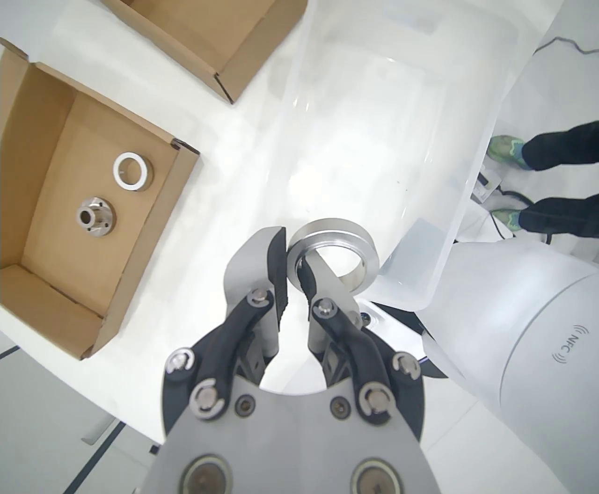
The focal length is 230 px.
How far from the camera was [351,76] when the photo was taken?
0.910 ft

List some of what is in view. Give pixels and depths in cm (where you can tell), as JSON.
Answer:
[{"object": "flanged hub", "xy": [95, 217], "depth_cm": 29.5}, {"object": "silver metal ring", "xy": [332, 254]}, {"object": "white ring", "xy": [133, 170]}, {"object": "clear plastic bin", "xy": [375, 116]}]

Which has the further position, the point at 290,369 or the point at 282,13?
the point at 290,369

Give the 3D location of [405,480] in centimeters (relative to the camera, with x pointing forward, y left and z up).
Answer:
(4.5, -2.5, -5.1)

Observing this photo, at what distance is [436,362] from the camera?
1.092ft

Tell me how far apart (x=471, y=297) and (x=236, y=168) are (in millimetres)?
347

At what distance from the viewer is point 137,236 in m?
0.319

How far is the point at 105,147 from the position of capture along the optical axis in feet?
0.975

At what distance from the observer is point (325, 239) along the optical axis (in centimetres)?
12.0

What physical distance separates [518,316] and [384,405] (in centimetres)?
27.0

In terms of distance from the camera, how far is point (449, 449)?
1.292m

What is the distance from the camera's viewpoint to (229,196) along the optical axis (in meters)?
0.309

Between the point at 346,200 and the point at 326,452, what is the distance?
0.945ft

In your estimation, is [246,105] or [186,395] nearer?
[186,395]

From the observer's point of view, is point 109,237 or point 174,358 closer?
point 174,358

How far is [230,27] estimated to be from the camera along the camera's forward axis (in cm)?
26.7

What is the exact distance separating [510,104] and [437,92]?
48.55 inches

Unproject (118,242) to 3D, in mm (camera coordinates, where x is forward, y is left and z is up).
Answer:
(322, 258, 11)
